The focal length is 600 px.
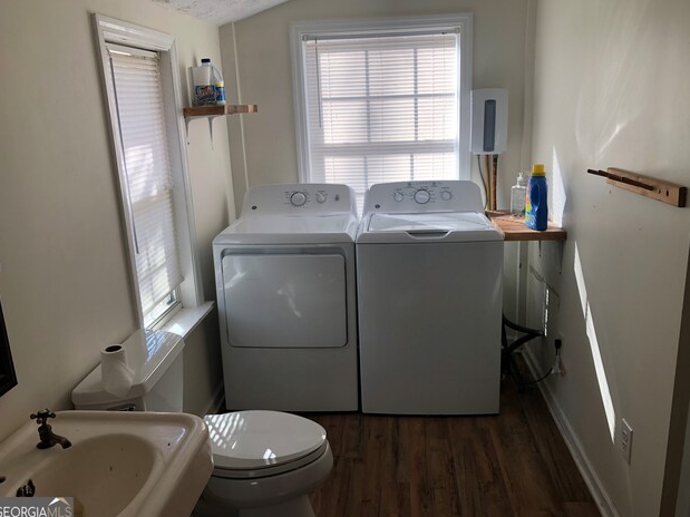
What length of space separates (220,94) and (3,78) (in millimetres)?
1315

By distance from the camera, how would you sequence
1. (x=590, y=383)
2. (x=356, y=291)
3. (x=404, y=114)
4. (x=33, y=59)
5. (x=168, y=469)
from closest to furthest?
(x=168, y=469) → (x=33, y=59) → (x=590, y=383) → (x=356, y=291) → (x=404, y=114)

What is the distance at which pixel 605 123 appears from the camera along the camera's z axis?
6.70ft

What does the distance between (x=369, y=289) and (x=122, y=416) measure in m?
1.38

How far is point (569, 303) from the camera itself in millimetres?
2530

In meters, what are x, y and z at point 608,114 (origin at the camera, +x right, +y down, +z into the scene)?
(0.89, -0.49, 2.02)

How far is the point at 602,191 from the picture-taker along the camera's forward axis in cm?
208

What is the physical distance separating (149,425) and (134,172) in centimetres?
114

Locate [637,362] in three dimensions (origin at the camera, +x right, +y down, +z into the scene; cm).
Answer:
(88, 31, 180)

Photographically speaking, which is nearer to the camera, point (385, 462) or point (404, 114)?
point (385, 462)

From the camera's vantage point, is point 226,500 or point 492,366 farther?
point 492,366

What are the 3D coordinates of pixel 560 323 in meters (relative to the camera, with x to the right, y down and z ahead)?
(0.95, 0.29, 2.66)

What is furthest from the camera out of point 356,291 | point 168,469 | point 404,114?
point 404,114

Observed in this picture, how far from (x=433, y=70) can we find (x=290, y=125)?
82 cm

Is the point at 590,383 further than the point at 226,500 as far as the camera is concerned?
Yes

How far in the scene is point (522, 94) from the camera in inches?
123

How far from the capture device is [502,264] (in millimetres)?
2618

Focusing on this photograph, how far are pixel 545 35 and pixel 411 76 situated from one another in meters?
0.70

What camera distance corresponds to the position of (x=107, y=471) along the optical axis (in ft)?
4.63

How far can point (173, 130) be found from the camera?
2526 millimetres

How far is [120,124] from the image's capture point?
2151 millimetres

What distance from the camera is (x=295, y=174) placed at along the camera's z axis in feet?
11.0

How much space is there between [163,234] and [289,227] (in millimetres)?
580
